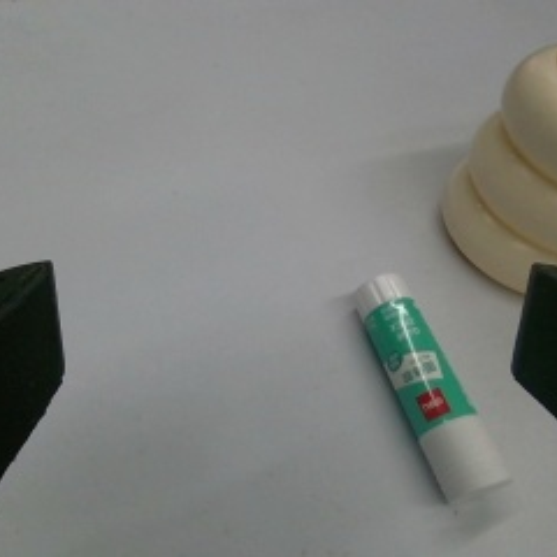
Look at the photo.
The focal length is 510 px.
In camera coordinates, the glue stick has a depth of 20.2 centimetres.
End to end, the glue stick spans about 9.6 centimetres.
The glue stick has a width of 2.3 centimetres.
